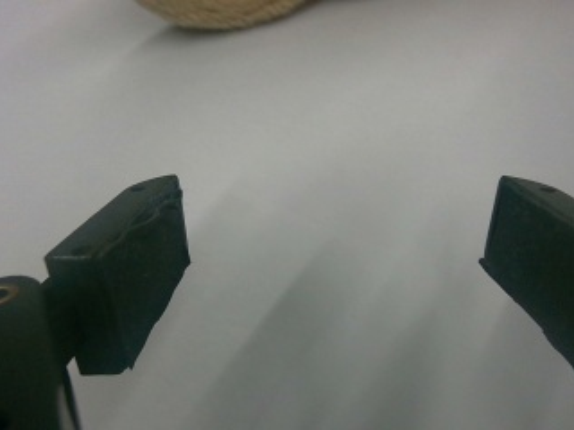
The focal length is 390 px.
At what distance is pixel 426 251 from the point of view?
0.437ft

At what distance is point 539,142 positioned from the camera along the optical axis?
5.92 inches

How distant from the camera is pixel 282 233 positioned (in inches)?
5.65

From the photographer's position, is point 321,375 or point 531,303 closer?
point 531,303

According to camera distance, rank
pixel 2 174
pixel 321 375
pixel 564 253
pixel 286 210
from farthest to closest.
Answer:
1. pixel 2 174
2. pixel 286 210
3. pixel 321 375
4. pixel 564 253

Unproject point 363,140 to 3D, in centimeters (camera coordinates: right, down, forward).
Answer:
(3.2, -3.1, 16.1)

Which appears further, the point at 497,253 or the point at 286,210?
the point at 286,210

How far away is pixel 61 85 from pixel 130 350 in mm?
177

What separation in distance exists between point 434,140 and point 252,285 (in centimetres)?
9.4

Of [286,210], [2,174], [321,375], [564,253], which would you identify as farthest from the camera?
[2,174]

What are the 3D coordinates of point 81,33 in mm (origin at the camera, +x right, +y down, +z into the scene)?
(-115, -102, 225)

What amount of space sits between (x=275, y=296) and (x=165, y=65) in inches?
5.41

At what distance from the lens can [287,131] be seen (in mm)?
169

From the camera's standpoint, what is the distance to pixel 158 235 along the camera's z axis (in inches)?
3.44

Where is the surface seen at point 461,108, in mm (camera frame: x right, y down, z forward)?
(76, -47, 164)

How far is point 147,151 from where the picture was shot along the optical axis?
0.565 feet

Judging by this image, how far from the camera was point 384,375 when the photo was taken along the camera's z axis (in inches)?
4.53

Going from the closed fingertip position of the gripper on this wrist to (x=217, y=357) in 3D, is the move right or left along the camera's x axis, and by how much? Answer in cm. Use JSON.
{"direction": "left", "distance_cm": 3.3}

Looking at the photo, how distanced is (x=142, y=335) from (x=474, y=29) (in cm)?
20.5

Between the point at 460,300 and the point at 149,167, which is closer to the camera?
the point at 460,300

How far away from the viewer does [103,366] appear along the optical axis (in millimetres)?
74

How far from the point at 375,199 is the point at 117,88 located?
0.456ft

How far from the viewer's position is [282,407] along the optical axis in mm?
115

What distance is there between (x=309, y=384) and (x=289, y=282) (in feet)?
0.11

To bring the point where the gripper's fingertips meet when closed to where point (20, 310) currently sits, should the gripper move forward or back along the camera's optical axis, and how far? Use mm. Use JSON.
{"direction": "back", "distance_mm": 44}

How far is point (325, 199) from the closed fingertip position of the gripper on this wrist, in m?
0.04

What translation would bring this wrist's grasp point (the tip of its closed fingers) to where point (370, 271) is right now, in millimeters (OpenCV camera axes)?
(17, 24, 25)
